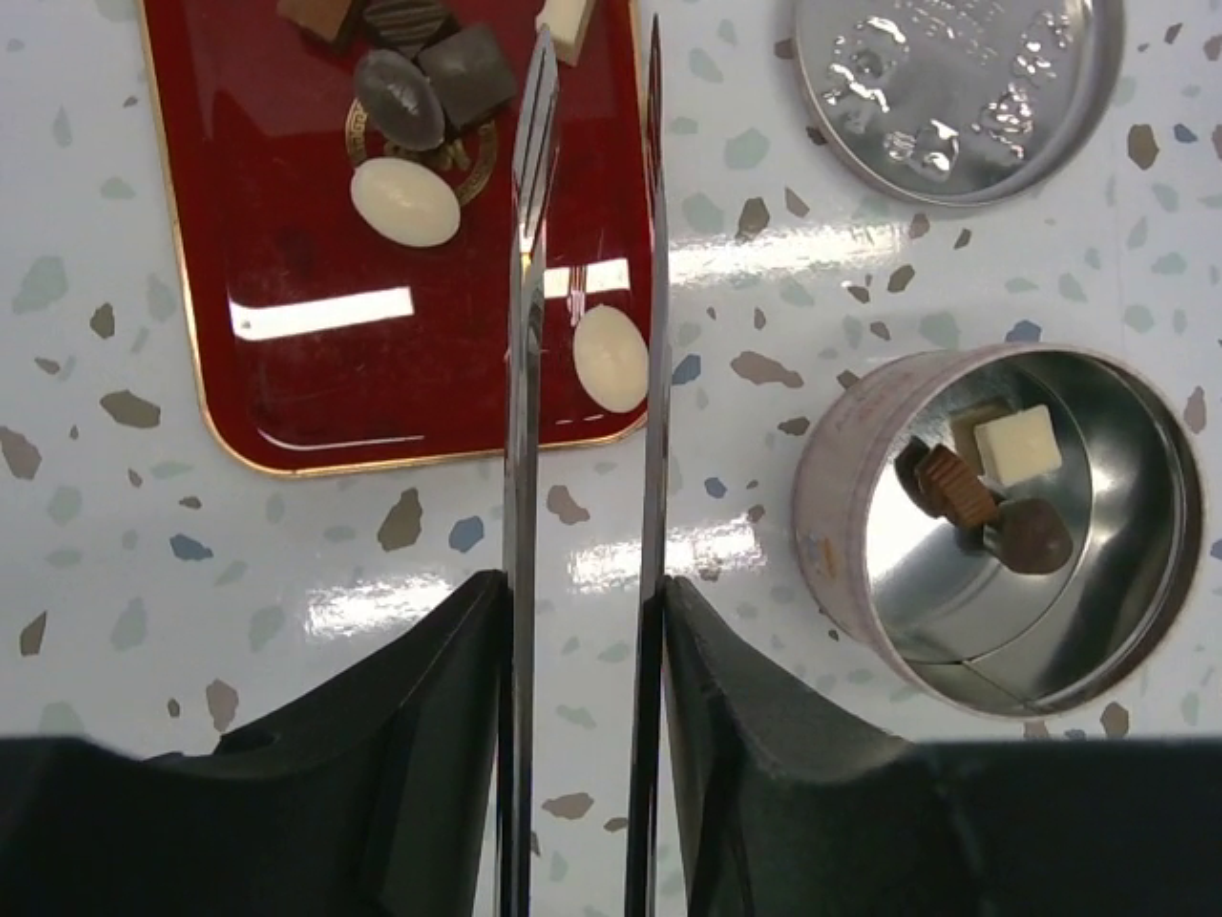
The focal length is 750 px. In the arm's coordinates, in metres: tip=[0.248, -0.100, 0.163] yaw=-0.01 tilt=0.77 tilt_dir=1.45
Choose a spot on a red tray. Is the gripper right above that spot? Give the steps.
Red tray: at (350, 348)
Spot straight below the gripper: (555, 497)
Error right in the picture ≈ -0.078 m
Error up in the picture ≈ 0.058 m
Picture right, in the arm's axes = (cos(yaw), sin(yaw)) = (cos(-0.01), sin(-0.01)) = (1.000, -0.010)
Picture up, in the arm's axes = (-sin(yaw), cos(yaw)) = (0.010, 1.000)
Move = error right · picture right + error up · picture up = -0.078 · (1.000, -0.010) + 0.058 · (0.010, 1.000) = (-0.077, 0.059) m
Target = tip + move = (0.248, -0.100) + (-0.077, 0.059) = (0.171, -0.041) m
Distance to move = √((-0.077)² + 0.059²) = 0.097 m
Lined up (within 0.02 m)? 0.097 ≥ 0.02, so no
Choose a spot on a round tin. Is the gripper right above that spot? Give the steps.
Round tin: at (957, 104)
Spot straight below the gripper: (555, 497)
Error right in the picture ≈ 0.163 m
Error up in the picture ≈ 0.161 m
Picture right, in the arm's axes = (cos(yaw), sin(yaw)) = (cos(-0.01), sin(-0.01)) = (1.000, -0.010)
Picture up, in the arm's axes = (-sin(yaw), cos(yaw)) = (0.010, 1.000)
Move = error right · picture right + error up · picture up = 0.163 · (1.000, -0.010) + 0.161 · (0.010, 1.000) = (0.165, 0.159) m
Target = tip + move = (0.248, -0.100) + (0.165, 0.159) = (0.413, 0.059) m
Distance to move = √(0.165² + 0.159²) = 0.229 m
Lined up (within 0.02 m)? 0.229 ≥ 0.02, so no
